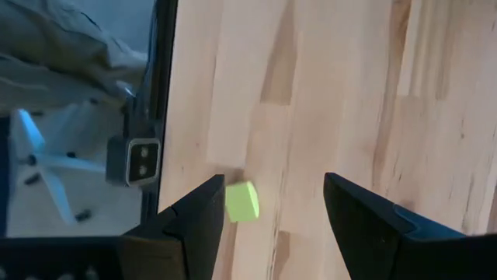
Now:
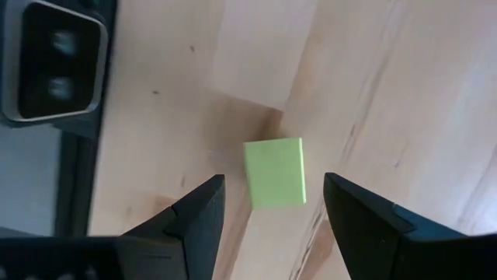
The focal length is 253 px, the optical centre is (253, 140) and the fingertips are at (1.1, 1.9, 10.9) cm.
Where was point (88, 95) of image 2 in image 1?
[153, 171]
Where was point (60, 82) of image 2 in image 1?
[142, 167]
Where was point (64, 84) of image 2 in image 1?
[143, 167]
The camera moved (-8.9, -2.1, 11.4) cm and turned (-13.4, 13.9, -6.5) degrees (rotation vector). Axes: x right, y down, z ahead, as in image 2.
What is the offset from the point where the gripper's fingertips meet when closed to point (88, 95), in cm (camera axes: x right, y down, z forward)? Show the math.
In image 1: (153, 171)
Lens distortion: small
Corrected for the turn = (153, 171) rotated by (13.4, -13.9, 6.5) degrees = (72, 94)
Shift in x = 72 - 88 = -16 px
Pixels from centre = 72 - 253 = -181 px
Depth = (focal length · move right - pixels from centre · move ahead) / shift = (253 · (-8.9) - (-181) · 11.4) / (-16) = (-2251.7 - (-2063.4)) / (-16) = -188.3 / (-16) = 11.8 cm
Right of the camera ≈ -7.8 cm
Down from the camera ≈ -2.2 cm
Offset = (right, down, depth) - fingertips = (-7.8, -2.2, 11.8) - (1.1, 1.9, 10.9) = (-8.9, -4.1, 0.9) cm
Between the fingers? no
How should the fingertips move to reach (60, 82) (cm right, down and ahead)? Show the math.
In image 1: (142, 167)
Lens distortion: small
Corrected for the turn = (142, 167) rotated by (13.4, -13.9, 6.5) degrees = (57, 88)
Shift in y = 88 - 82 = 6 px, too small to triangulate
Depth by eye ≈ 10.0 cm
Right of the camera ≈ -7.8 cm
Down from the camera ≈ -2.3 cm
Offset = (right, down, depth) - fingertips = (-7.8, -2.3, 10.0) - (1.1, 1.9, 10.9) = (-8.9, -4.2, -0.9) cm
Between the fingers? no
